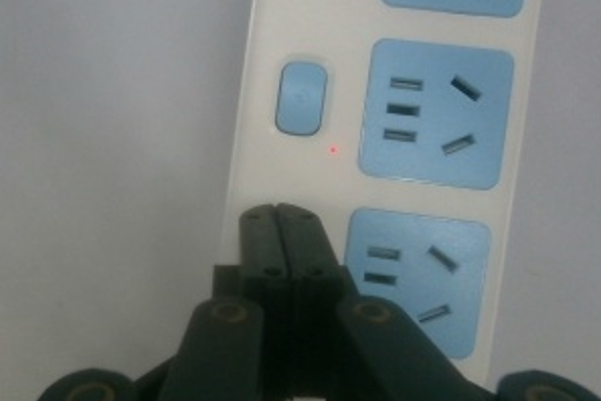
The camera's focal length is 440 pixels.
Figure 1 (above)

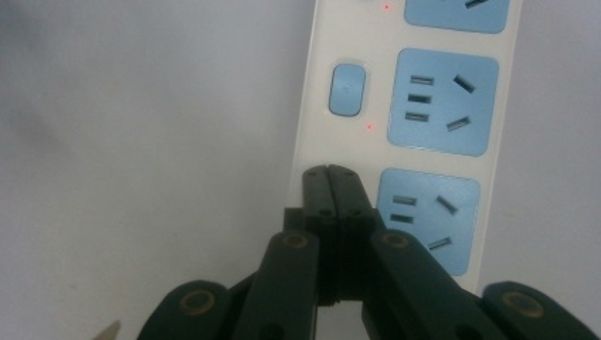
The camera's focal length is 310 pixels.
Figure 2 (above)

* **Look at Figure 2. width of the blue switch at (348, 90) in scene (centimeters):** 1.2
